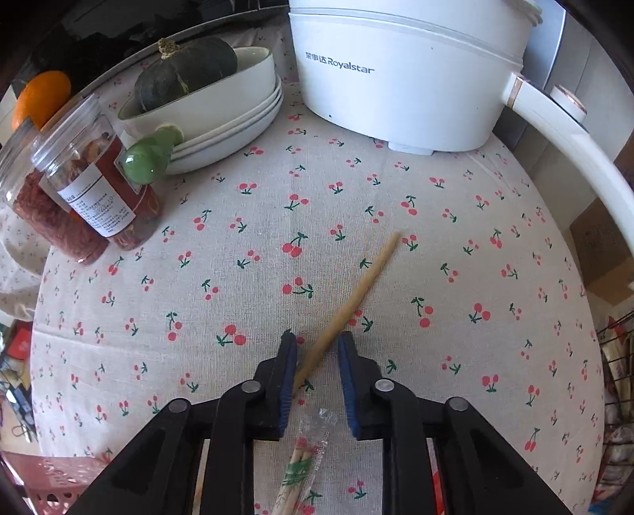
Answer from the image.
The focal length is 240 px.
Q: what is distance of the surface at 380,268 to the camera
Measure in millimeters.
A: 142
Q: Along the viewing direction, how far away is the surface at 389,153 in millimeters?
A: 183
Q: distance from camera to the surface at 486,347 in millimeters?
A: 119
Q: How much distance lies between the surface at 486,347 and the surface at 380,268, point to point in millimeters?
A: 85
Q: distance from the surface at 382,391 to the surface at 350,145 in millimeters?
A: 190
